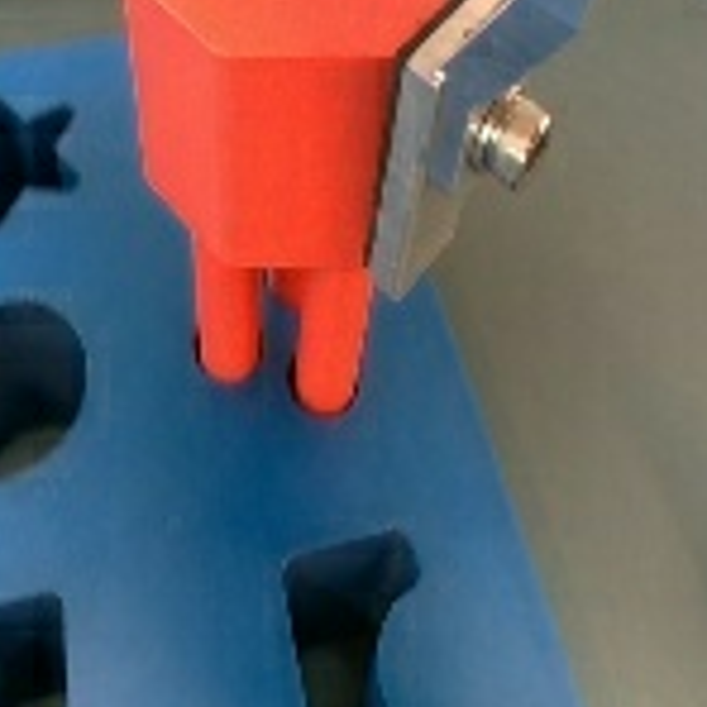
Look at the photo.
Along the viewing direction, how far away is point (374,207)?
Roughly 0.135 meters

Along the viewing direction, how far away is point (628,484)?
Roughly 0.258 meters

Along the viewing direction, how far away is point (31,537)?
Roughly 0.169 meters

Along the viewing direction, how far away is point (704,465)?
Roughly 0.266 meters

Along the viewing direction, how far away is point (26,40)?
Roughly 0.322 meters

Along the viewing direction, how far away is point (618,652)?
Roughly 0.232 meters

